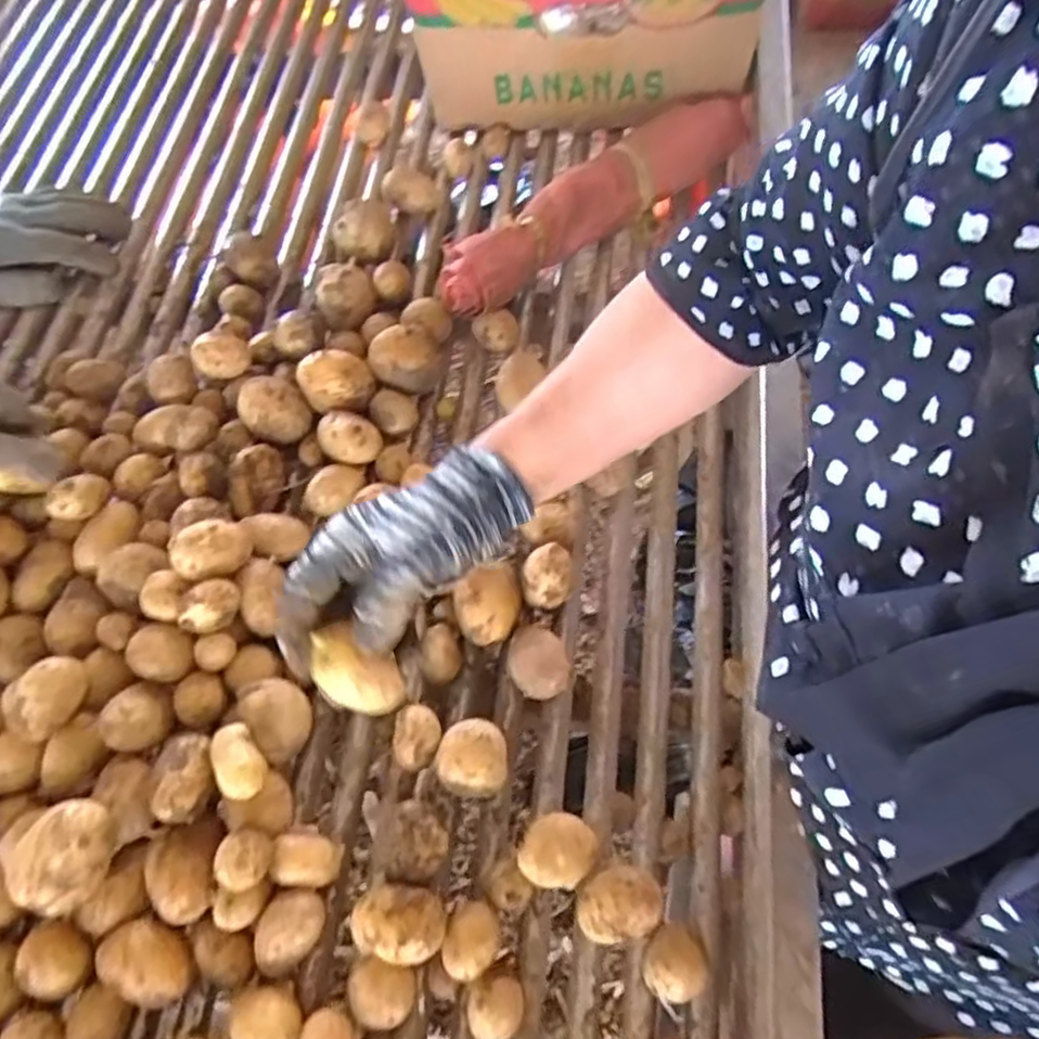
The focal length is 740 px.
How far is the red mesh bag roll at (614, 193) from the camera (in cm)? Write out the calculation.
Edge pixels: (440, 295), (750, 100)
Real span ≈ 29.5 cm
Span in the image = √((750 - 440)² + (295 - 100)²) = 366 px
Depth = focal length · real span / span in the image = 740 · 29.5 / 366 = 59.6 cm
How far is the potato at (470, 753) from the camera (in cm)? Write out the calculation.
Edge pixels: (472, 718), (472, 798)
Real span ≈ 4.8 cm
Span in the image = 798 - 718 = 80 px
Depth = focal length · real span / span in the image = 740 · 4.8 / 80 = 44.4 cm
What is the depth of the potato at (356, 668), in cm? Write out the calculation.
Edge pixels: (310, 677), (402, 677)
Real span ≈ 4.8 cm
Span in the image = 402 - 310 = 92 px
Depth = focal length · real span / span in the image = 740 · 4.8 / 92 = 38.6 cm
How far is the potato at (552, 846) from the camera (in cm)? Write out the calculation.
Edge pixels: (517, 850), (598, 850)
Real span ≈ 4.6 cm
Span in the image = 598 - 517 = 81 px
Depth = focal length · real span / span in the image = 740 · 4.6 / 81 = 42.0 cm
